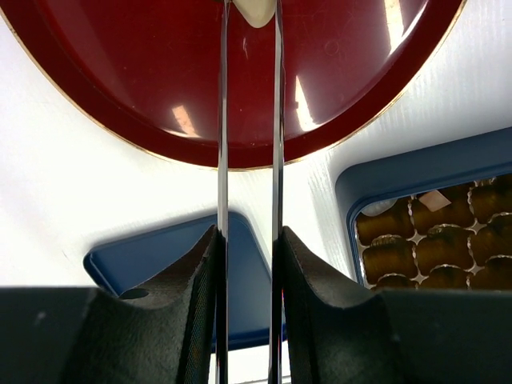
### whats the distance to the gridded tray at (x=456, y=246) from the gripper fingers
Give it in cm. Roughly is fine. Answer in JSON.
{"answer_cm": 21}

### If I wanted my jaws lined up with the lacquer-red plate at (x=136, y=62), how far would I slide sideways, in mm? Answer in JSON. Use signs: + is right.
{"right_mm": -86}

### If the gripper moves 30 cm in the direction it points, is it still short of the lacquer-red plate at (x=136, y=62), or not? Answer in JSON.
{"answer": false}

